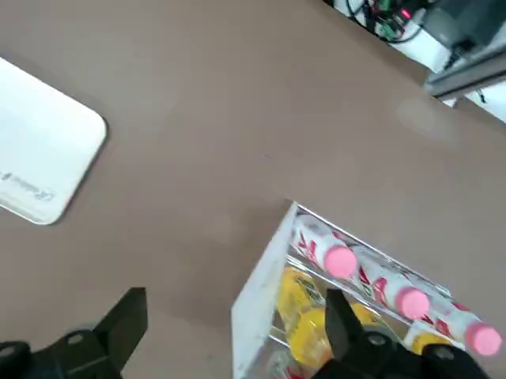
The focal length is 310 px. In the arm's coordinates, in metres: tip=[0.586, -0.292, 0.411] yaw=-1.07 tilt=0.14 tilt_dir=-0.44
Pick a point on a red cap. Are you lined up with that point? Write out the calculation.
Red cap: at (482, 337)
Going straight down, the gripper lands at: (229, 211)
Offset right in the picture ≈ 0.334 m
Offset up in the picture ≈ -0.156 m
Picture right, in the arm's axes = (cos(yaw), sin(yaw)) = (cos(-1.07), sin(-1.07)) = (0.480, -0.877)
Picture up, in the arm's axes = (-sin(yaw), cos(yaw)) = (0.877, 0.480)
Move = offset right · picture right + offset up · picture up = 0.334 · (0.480, -0.877) + (-0.156) · (0.877, 0.480) = (0.024, -0.368) m
New position = tip + move = (0.586, -0.292) + (0.024, -0.368) = (0.610, -0.660) m
Distance to move = √(0.024² + (-0.368)²) = 0.369 m
Lined up (within 0.02 m)? 0.369 ≥ 0.02, so no
